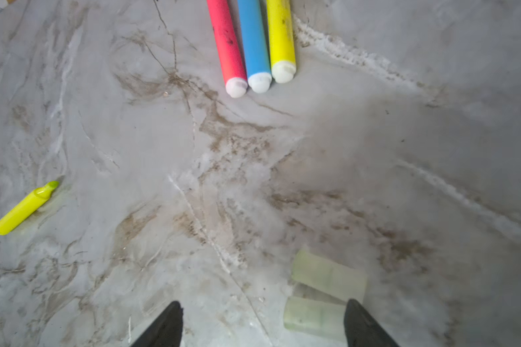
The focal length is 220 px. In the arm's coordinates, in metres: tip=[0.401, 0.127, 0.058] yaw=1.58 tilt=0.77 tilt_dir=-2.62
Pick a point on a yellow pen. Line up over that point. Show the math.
Yellow pen: at (39, 195)
Spot straight below the gripper: (289, 289)
Error right in the picture ≈ -0.270 m
Error up in the picture ≈ 0.066 m
Picture right, in the arm's axes = (cos(yaw), sin(yaw)) = (cos(1.58), sin(1.58)) = (-0.009, 1.000)
Picture up, in the arm's axes = (-sin(yaw), cos(yaw)) = (-1.000, -0.009)
Move = error right × picture right + error up × picture up = -0.270 × (-0.009, 1.000) + 0.066 × (-1.000, -0.009) = (-0.064, -0.271) m
Target = tip + move = (0.401, 0.127) + (-0.064, -0.271) = (0.337, -0.144) m
Length of the move = √((-0.064)² + (-0.271)²) = 0.278 m
Lined up before the move (within 0.02 m)? 0.278 ≥ 0.02, so no
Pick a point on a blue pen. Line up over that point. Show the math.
Blue pen: at (254, 39)
Spot straight below the gripper: (289, 289)
Error right in the picture ≈ -0.014 m
Error up in the picture ≈ 0.144 m
Picture right, in the arm's axes = (cos(yaw), sin(yaw)) = (cos(1.58), sin(1.58)) = (-0.009, 1.000)
Picture up, in the arm's axes = (-sin(yaw), cos(yaw)) = (-1.000, -0.009)
Move = error right × picture right + error up × picture up = -0.014 × (-0.009, 1.000) + 0.144 × (-1.000, -0.009) = (-0.144, -0.015) m
Target = tip + move = (0.401, 0.127) + (-0.144, -0.015) = (0.257, 0.112) m
Length of the move = √((-0.144)² + (-0.015)²) = 0.145 m
Lined up before the move (within 0.02 m)? 0.145 ≥ 0.02, so no
